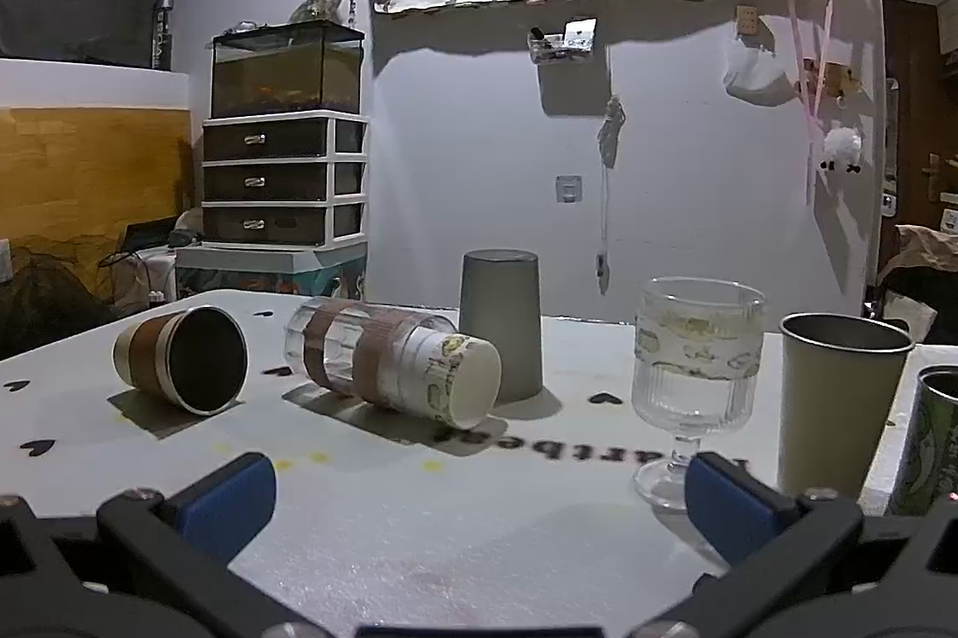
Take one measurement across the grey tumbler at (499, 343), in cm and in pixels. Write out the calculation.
True size: about 11.9 cm
Opposite edges: (496, 250), (502, 403)
Size in the image = sqrt((502 - 496)^2 + (403 - 250)^2) = 153 px
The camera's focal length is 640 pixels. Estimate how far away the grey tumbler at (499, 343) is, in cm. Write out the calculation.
Depth = focal length * true size / size in the image = 640 * 11.9 / 153 = 49.8 cm
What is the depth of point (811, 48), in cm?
107.5
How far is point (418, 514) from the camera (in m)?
0.33
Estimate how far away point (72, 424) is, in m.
0.41
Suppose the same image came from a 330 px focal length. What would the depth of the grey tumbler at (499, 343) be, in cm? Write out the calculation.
Depth = focal length * true size / size in the image = 330 * 11.9 / 153 = 25.7 cm
